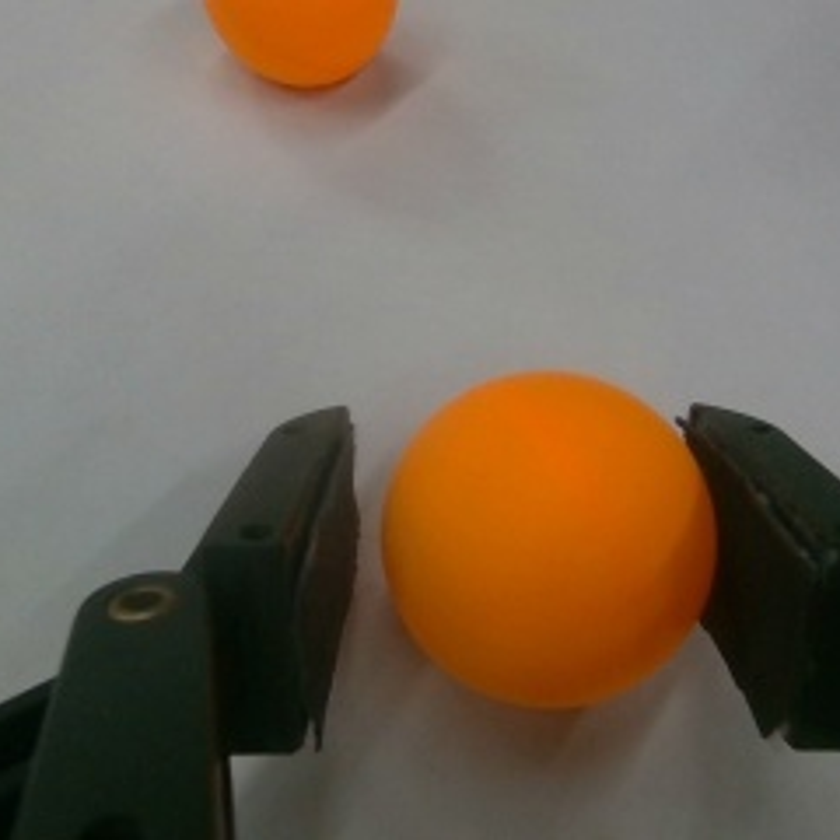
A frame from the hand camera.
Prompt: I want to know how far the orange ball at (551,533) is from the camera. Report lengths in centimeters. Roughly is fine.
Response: approximately 7 centimeters

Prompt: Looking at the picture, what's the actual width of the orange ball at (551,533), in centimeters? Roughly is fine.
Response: approximately 3 centimeters

